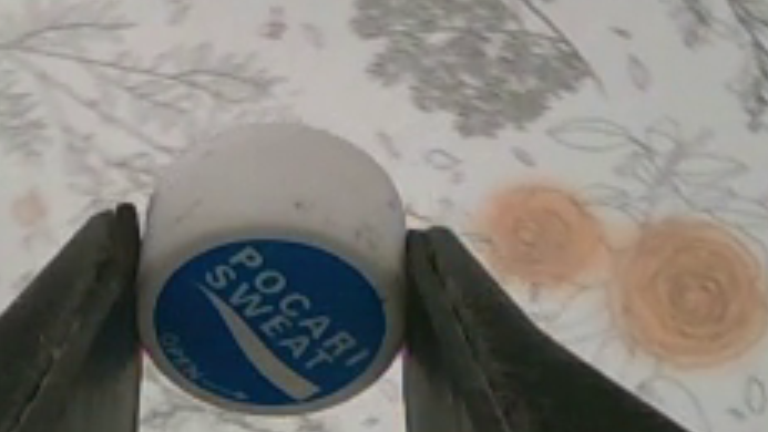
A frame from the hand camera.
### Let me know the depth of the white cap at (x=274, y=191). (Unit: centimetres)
13.4 cm

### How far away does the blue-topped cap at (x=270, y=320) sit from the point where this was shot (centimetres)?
13.5 cm

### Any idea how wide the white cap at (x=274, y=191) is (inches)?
1.0 in

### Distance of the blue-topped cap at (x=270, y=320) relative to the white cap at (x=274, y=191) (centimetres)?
1.4 cm

